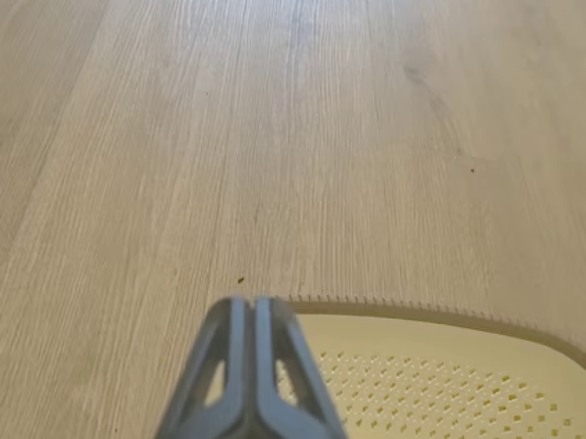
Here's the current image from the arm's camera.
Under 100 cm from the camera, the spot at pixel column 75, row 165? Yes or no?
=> yes
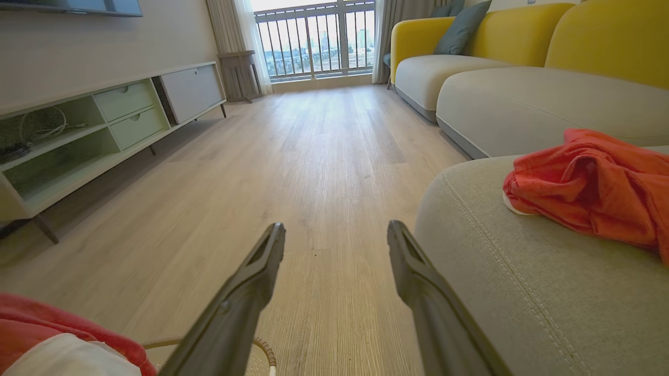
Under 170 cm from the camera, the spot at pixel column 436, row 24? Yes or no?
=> no
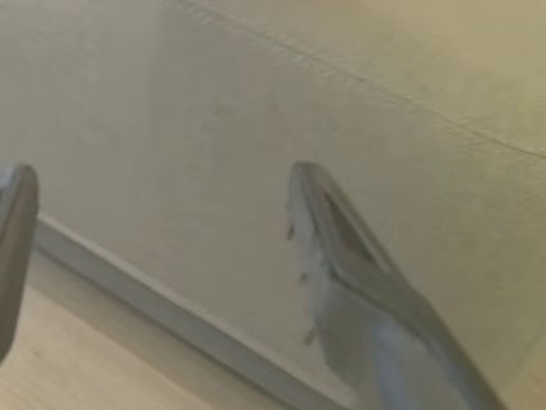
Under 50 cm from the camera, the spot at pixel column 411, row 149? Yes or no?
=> yes
